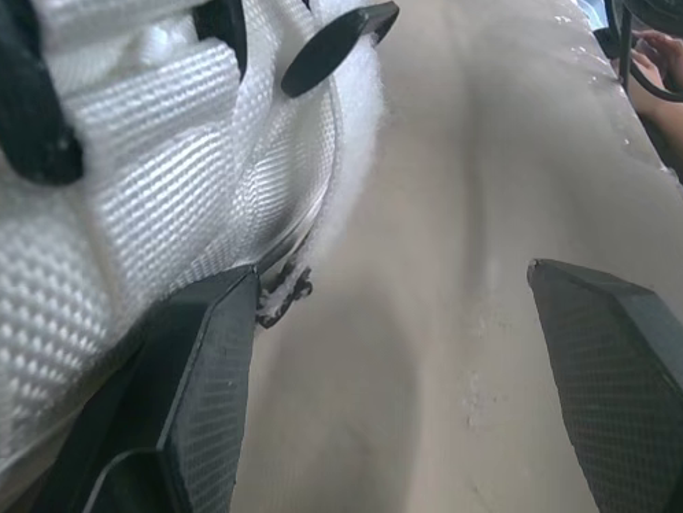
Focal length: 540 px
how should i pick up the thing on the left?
grip a thick fold of the woven material firmly, and avoid pulling on the frayed, fuzzy edge.

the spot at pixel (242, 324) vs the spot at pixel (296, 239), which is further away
The spot at pixel (296, 239).

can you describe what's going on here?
a gripper with two dark, ridged fingers is reaching over a pale, shiny surface. a bulky white woven item with black pieces on it fills the left side, right by one of the fingers. part of a person's hand and something black and curved show in the top right corner.

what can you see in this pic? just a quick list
white woven item with black pieces, pale surface, dark gripper fingers, part of a hand, black curved thing

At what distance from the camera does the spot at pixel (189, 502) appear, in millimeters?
63mm.

